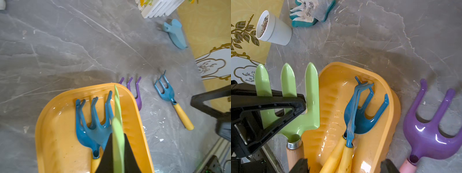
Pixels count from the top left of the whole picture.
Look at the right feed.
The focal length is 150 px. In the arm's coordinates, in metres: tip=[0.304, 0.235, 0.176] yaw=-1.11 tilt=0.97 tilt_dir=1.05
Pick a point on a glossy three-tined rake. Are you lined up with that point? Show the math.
Glossy three-tined rake: pixel (311, 99)
Spot straight below the gripper: (411, 147)
Offset right in the picture ≈ -0.085 m
Offset up in the picture ≈ 0.058 m
Picture right, in the arm's axes = (cos(yaw), sin(yaw)) = (cos(-1.11), sin(-1.11)) = (0.445, -0.896)
Picture up, in the arm's axes = (-sin(yaw), cos(yaw)) = (0.896, 0.445)
Move = offset right × picture right + offset up × picture up = -0.085 × (0.445, -0.896) + 0.058 × (0.896, 0.445) = (0.014, 0.102) m
Goal = tip + move = (0.304, 0.235) + (0.014, 0.102) = (0.318, 0.337) m
Length of the move = √(0.014² + 0.102²) = 0.103 m
Lined up (within 0.02 m)? 0.103 ≥ 0.02, so no
